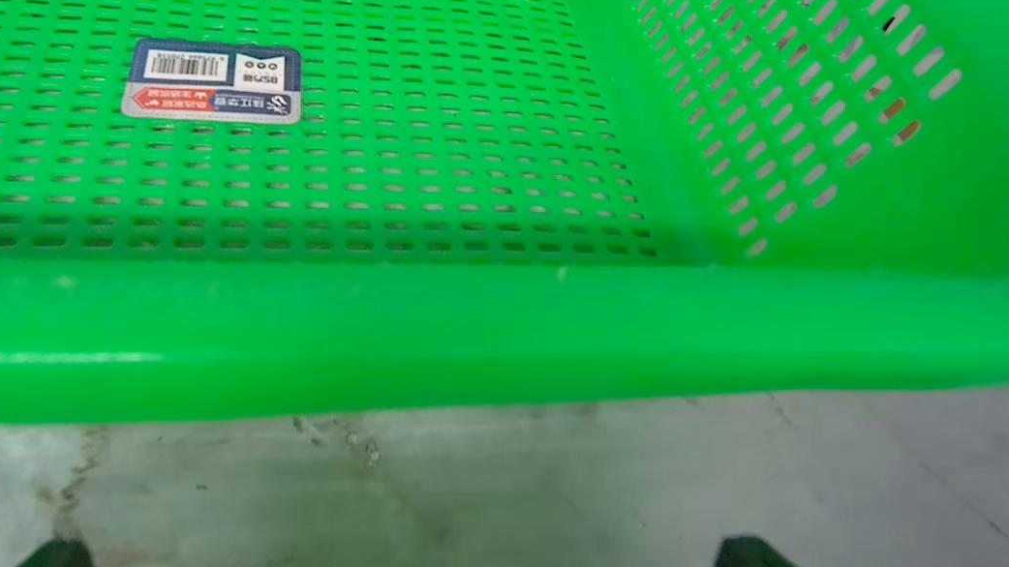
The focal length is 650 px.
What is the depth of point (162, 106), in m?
0.21
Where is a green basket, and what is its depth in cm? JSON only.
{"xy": [708, 134], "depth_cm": 22.2}
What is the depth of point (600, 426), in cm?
17.6
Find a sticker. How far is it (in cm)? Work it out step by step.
Location: (192, 80)
Edge pixels: (129, 77), (301, 86)
Span in the image = sqrt((301 - 129)^2 + (86 - 77)^2) = 172 px
Real span ≈ 5.5 cm
Distance from the camera = focal length * real span / span in the image = 650 * 5.5 / 172 = 20.8 cm
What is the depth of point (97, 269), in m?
0.07
